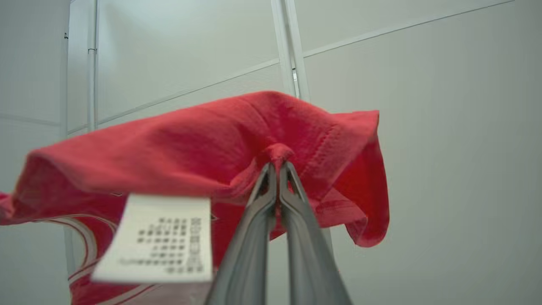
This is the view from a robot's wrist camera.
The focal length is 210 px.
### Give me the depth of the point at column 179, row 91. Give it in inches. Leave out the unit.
30.5

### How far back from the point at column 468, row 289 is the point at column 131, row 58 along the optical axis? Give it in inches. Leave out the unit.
15.1

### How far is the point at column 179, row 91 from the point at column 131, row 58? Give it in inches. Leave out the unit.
12.2

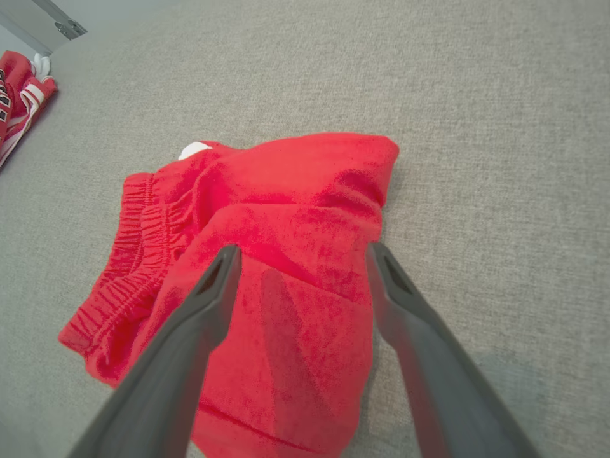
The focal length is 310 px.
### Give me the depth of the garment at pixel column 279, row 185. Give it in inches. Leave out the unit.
5.4

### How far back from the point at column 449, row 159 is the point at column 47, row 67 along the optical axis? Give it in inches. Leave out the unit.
9.8

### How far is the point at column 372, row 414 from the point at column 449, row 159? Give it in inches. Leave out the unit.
5.0

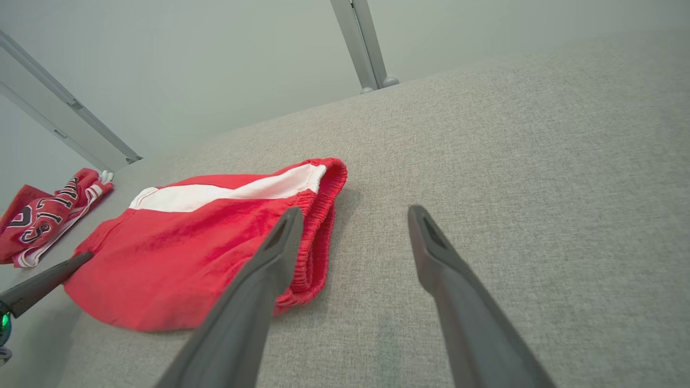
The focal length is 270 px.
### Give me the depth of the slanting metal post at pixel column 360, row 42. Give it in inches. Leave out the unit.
22.8

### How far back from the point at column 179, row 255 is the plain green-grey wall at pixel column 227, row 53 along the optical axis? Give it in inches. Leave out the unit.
16.6

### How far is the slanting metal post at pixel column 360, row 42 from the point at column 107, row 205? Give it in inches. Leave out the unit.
22.7

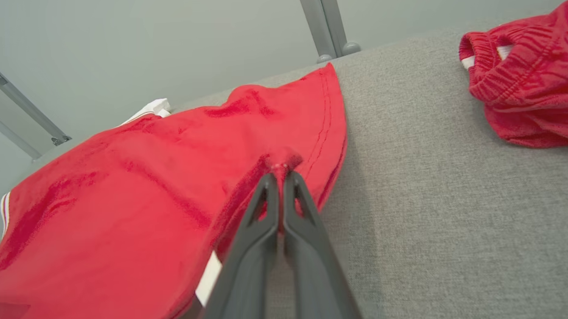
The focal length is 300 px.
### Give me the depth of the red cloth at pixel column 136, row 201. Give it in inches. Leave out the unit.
10.9

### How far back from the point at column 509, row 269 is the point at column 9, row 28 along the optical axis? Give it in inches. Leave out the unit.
22.7

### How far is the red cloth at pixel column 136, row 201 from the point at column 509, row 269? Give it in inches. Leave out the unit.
11.1

